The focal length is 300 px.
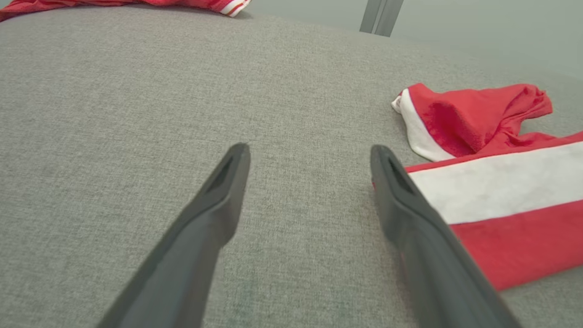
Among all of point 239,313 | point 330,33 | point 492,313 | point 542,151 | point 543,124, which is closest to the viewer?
point 492,313

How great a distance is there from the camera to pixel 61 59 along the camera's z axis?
258 millimetres

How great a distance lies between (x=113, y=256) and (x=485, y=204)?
0.208m

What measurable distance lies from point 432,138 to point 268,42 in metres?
0.204

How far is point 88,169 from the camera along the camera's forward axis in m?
0.185

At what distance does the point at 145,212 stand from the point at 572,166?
10.68 inches

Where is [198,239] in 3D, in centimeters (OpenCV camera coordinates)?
(-2.2, 1.8, 7.3)

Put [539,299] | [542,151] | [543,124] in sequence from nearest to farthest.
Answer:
[539,299]
[542,151]
[543,124]

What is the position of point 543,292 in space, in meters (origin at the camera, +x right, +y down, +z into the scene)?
(0.149, 0.076, 0.175)

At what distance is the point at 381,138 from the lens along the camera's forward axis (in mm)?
237

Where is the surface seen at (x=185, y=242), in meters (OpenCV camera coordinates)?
(-0.024, 0.018, 0.072)

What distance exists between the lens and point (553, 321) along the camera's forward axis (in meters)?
0.166

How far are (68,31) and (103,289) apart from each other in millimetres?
281

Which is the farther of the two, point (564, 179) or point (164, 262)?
point (564, 179)

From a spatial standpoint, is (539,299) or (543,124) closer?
(539,299)

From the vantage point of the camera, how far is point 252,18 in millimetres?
383

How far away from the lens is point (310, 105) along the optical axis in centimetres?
25.4

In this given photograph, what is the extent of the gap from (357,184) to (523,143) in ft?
0.434

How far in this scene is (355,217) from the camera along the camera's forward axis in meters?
0.189

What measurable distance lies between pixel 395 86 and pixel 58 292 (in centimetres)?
29.8

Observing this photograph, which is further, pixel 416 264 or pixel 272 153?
pixel 272 153

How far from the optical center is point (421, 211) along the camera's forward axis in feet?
0.249

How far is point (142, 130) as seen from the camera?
211 mm
